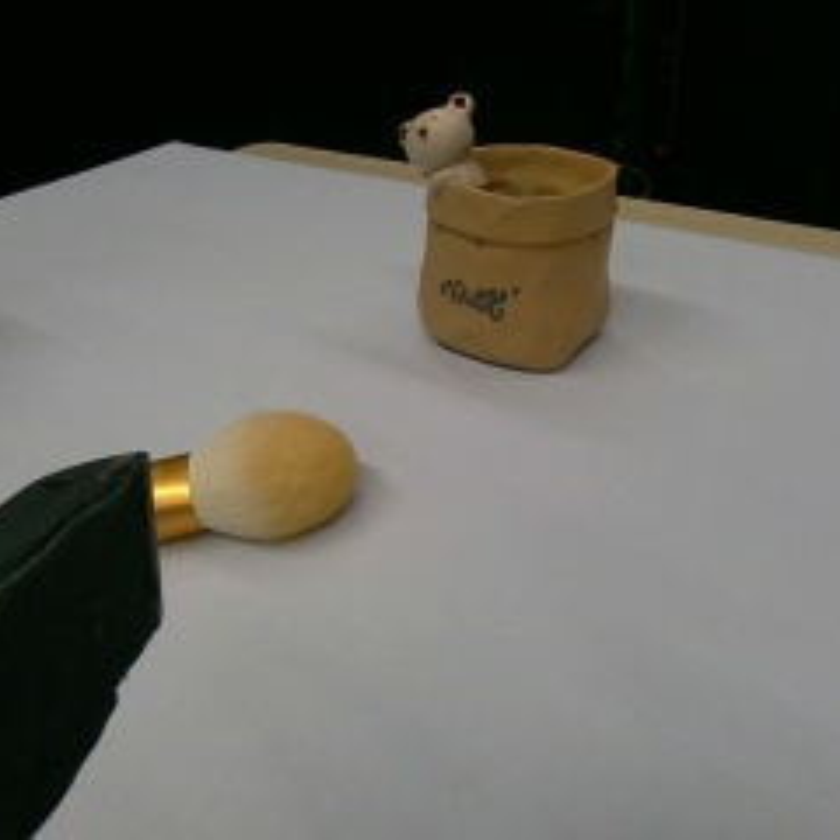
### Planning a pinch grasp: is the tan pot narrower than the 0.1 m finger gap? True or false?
True.

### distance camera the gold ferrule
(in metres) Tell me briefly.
It's roughly 0.245 m from the lens.

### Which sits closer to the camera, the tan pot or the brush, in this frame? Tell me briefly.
Looks like the brush.

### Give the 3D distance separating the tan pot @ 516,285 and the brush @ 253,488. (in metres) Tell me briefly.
Just about 0.133 m.

